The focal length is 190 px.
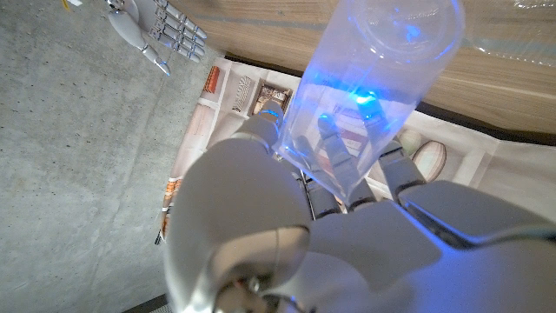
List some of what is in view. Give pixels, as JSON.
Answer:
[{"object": "cup", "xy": [369, 104]}]

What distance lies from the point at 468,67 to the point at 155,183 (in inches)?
48.65

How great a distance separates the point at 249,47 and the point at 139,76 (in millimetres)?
491

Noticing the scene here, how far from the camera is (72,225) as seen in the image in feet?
2.738

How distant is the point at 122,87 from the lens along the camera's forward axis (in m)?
0.772

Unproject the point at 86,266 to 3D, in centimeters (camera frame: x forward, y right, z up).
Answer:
(94.5, -94.4, -45.2)

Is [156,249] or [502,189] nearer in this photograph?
[502,189]

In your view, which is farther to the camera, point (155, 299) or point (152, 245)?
point (155, 299)

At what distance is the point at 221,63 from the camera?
850 mm

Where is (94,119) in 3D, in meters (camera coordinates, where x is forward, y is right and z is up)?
(0.748, -0.717, 0.167)

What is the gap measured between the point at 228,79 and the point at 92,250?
1004mm

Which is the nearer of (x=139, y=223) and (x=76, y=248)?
(x=76, y=248)

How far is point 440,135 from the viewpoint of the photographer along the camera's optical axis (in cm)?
44.5

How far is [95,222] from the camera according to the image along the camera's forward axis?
0.894m

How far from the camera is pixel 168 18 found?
450mm

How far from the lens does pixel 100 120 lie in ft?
2.505

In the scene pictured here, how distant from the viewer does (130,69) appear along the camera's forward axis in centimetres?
77.2

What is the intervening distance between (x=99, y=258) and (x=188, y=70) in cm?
97.8
